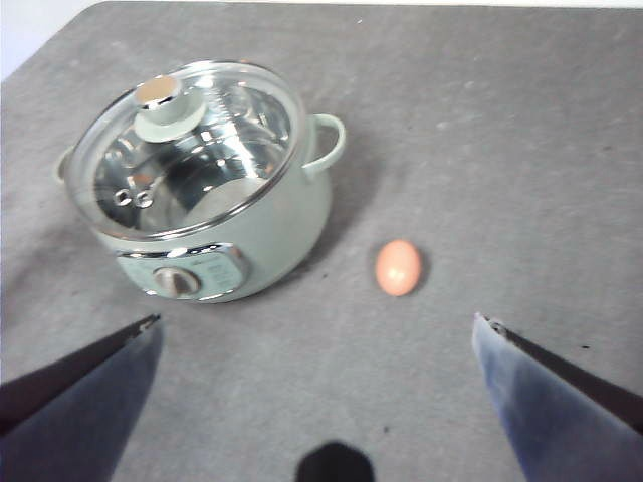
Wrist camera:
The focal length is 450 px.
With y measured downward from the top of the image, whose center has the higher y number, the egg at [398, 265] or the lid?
The egg.
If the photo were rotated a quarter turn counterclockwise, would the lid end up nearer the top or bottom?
Bottom.
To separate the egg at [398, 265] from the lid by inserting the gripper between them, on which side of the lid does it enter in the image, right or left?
Right.
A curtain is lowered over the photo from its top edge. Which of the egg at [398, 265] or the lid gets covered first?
The lid.
